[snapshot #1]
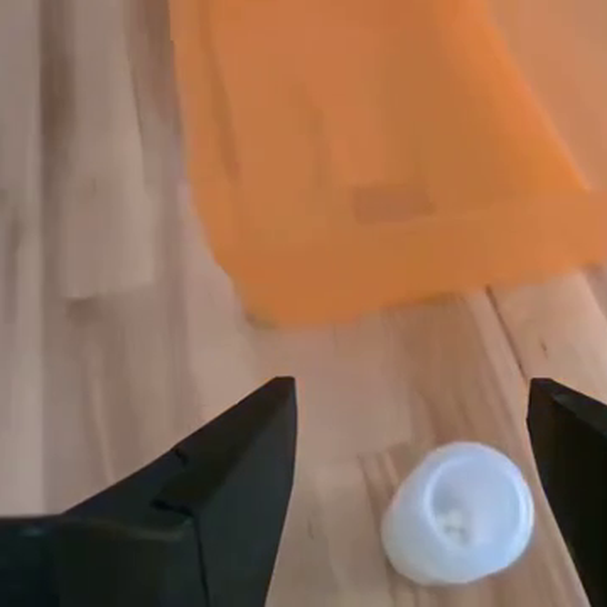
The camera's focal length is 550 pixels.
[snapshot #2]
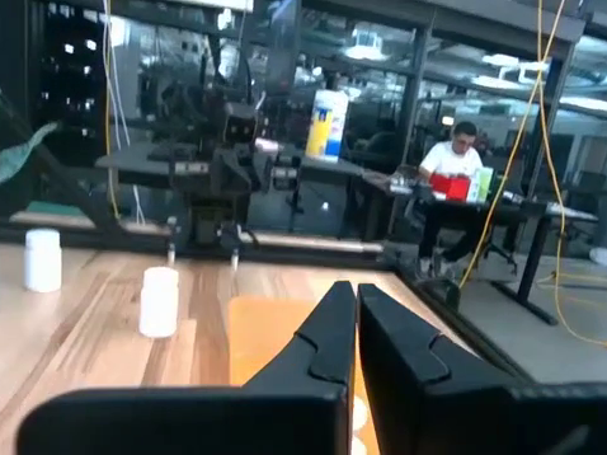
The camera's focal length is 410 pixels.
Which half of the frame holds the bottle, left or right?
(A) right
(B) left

(B) left

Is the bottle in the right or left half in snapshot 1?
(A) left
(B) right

(B) right

